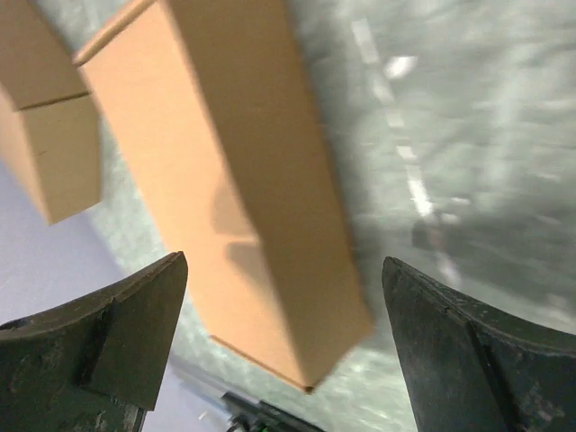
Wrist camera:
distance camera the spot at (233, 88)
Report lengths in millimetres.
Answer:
approximately 126 millimeters
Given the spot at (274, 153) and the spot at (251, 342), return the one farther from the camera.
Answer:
the spot at (251, 342)
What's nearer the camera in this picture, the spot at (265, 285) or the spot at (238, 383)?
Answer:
the spot at (265, 285)
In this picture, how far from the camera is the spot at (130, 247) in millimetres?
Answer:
approximately 445 millimeters
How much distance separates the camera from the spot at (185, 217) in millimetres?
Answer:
approximately 170 millimeters
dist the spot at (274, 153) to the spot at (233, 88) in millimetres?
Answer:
approximately 29 millimeters
